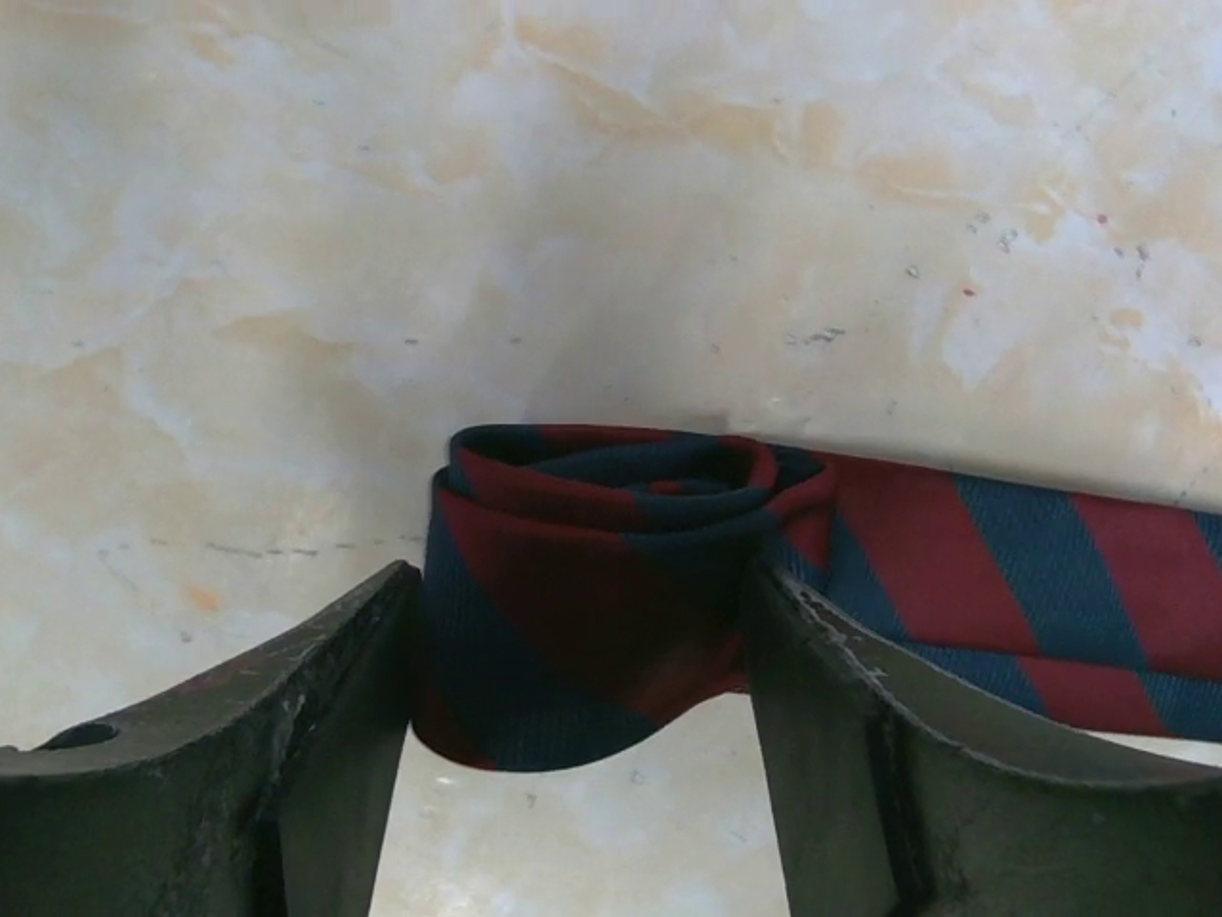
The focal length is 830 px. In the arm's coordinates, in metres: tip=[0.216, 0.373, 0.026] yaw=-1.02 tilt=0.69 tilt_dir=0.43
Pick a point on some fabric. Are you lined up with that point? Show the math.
Fabric: at (1146, 619)
Spot straight below the gripper: (582, 577)
Gap right in the image ~ 0.114 m
Gap up in the image ~ -0.014 m
Image right, in the arm's axes = (cos(yaw), sin(yaw)) = (cos(-1.02), sin(-1.02)) = (0.523, -0.852)
Image up, in the arm's axes = (-sin(yaw), cos(yaw)) = (0.852, 0.523)
Move = gap right * image right + gap up * image up = 0.114 * (0.523, -0.852) + (-0.014) * (0.852, 0.523) = (0.048, -0.104) m
Target = tip + move = (0.216, 0.373) + (0.048, -0.104) = (0.264, 0.269) m
Distance to move = sqrt(0.048**2 + (-0.104)**2) = 0.115 m
Lined up (within 0.02 m)? 0.115 >= 0.02, so no
